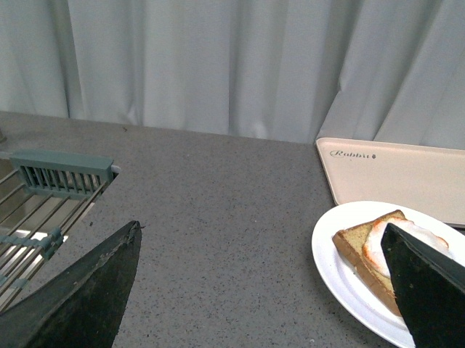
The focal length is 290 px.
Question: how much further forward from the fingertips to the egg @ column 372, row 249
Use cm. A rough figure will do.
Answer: ~18 centimeters.

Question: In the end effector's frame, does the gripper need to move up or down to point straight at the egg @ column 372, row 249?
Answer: Down.

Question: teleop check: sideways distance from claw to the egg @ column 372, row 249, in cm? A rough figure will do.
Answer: Right 16 centimeters.

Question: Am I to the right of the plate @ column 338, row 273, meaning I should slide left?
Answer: No.

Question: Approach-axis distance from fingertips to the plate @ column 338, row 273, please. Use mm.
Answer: ~163 millimeters.

